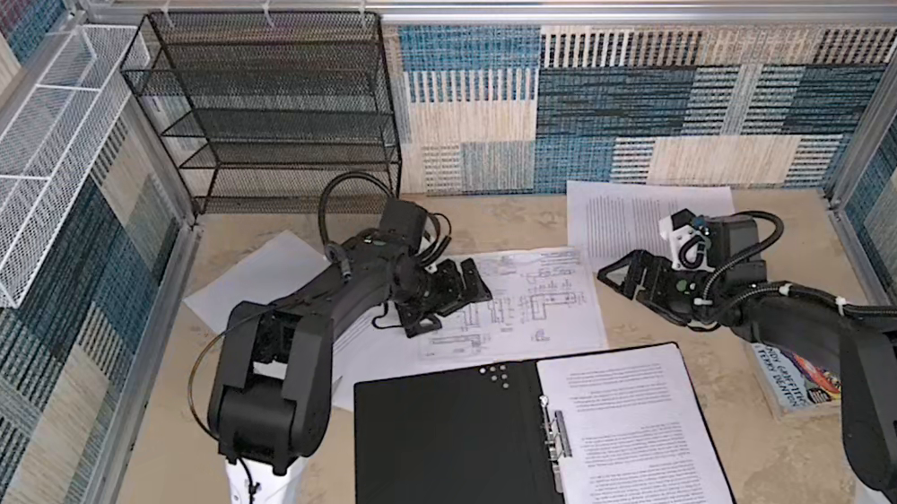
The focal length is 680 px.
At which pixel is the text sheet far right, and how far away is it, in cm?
(644, 479), 90.4 cm
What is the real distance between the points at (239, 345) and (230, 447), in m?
0.089
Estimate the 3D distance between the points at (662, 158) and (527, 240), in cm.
29.0
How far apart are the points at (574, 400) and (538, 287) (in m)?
0.208
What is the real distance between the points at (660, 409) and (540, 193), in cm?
47.5
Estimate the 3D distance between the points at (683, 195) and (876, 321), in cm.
66.9
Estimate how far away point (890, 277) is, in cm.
113.3
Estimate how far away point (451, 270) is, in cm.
95.4
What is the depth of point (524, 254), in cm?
114.8
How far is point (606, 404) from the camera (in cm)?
97.5
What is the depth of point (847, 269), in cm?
113.2
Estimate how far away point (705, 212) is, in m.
0.935
